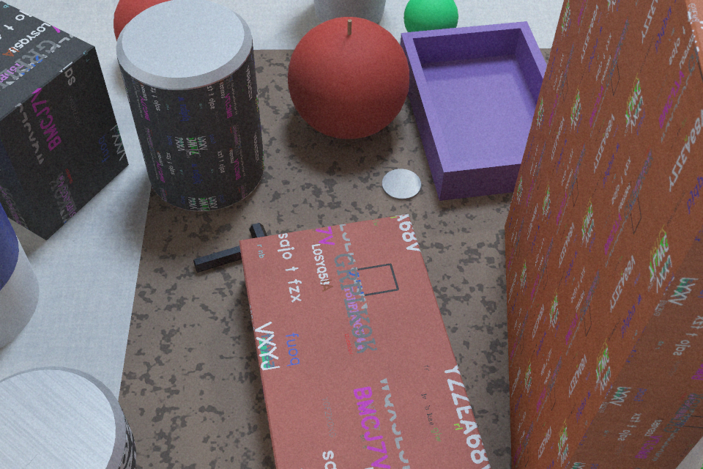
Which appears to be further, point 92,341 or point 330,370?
point 92,341

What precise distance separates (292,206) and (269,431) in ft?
0.50

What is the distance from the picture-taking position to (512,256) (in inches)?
18.91

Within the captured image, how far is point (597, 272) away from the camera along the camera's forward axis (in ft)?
0.94

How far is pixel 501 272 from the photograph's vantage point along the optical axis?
501mm

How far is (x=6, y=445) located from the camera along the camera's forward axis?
1.290 feet

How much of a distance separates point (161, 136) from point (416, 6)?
225 millimetres

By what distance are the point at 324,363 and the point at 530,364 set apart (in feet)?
0.33

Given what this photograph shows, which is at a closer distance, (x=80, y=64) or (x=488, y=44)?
(x=80, y=64)

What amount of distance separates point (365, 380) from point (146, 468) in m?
0.12

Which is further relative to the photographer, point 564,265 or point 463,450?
point 463,450

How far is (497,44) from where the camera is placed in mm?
605

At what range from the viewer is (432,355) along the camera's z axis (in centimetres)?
42.2

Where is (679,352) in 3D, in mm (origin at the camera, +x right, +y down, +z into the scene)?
(93, 34, 240)

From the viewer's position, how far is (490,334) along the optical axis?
474 mm

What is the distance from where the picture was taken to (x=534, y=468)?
367 mm

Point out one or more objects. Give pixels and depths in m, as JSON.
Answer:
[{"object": "coin", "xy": [401, 184], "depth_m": 0.539}, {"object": "tray", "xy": [474, 103], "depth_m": 0.583}]

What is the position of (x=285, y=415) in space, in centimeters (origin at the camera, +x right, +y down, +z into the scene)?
(-3.2, 8.6, 40.1)
